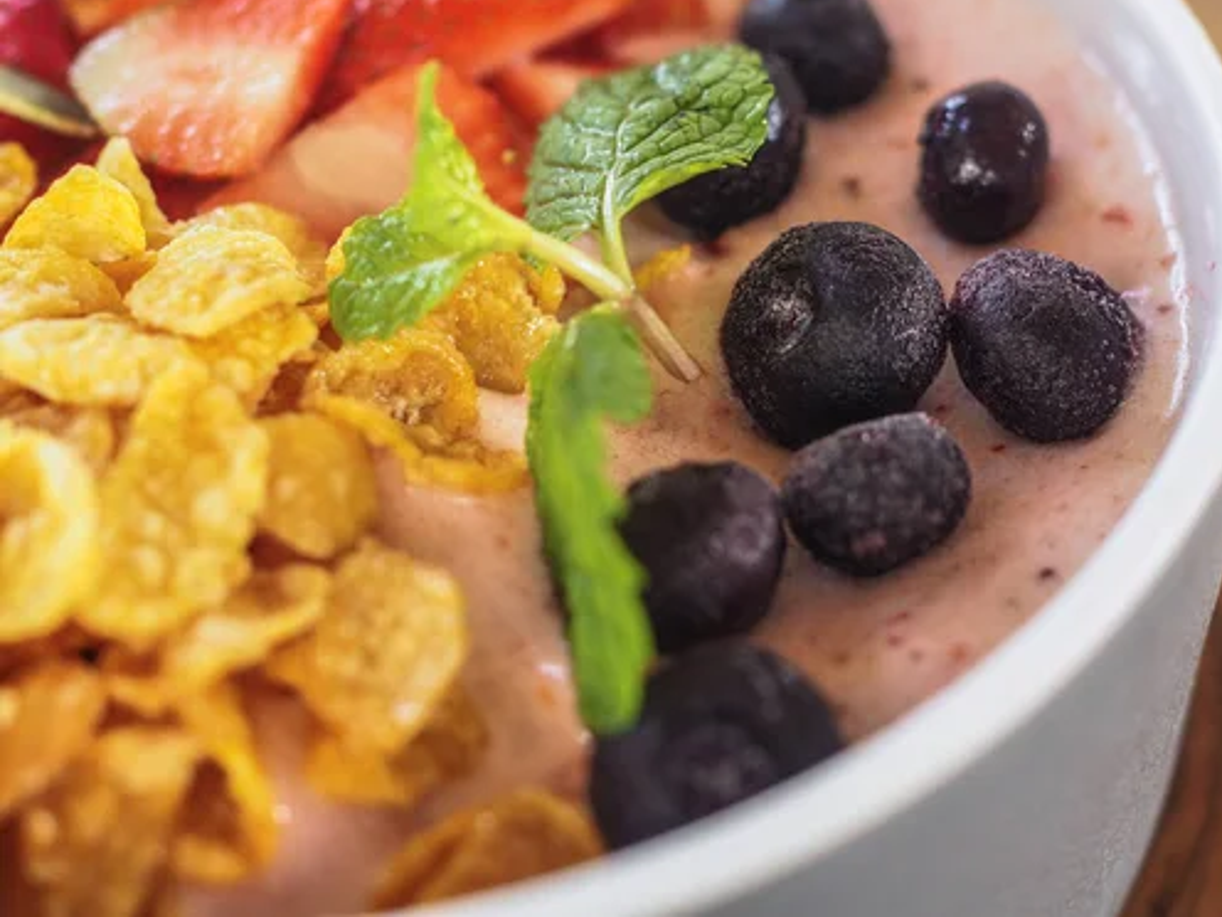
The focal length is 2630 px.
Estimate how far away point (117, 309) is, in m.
0.173
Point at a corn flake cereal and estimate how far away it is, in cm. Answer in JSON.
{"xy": [178, 509], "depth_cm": 15.7}
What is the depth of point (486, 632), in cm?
16.3
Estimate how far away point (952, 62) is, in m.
0.209
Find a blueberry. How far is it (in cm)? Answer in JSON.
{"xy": [708, 740], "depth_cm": 14.7}
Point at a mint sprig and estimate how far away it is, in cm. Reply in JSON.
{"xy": [592, 506], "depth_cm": 14.9}
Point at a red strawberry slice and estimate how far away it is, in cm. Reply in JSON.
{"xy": [383, 154], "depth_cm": 20.1}
